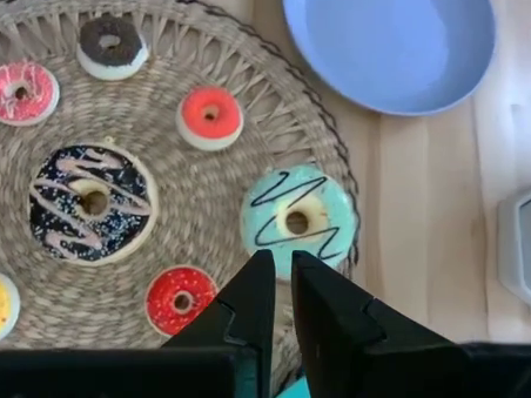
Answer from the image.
Q1. Tell me the gap between the fingertips and the big chocolate donut @ (92, 204). Answer in a sentence.
A1. The separation between the fingertips and the big chocolate donut @ (92, 204) measures 188 millimeters.

Q2. Robot self-check: advance 300 millimeters in gripper direction; still short of the mint-iced donut @ (298, 223)? True or false?
A2. false

Q3. quick check: the mint-iced donut @ (298, 223) left or right of the tool tip
Answer in a sentence.
A3. Relative to the end effector, the mint-iced donut @ (298, 223) falls on the right.

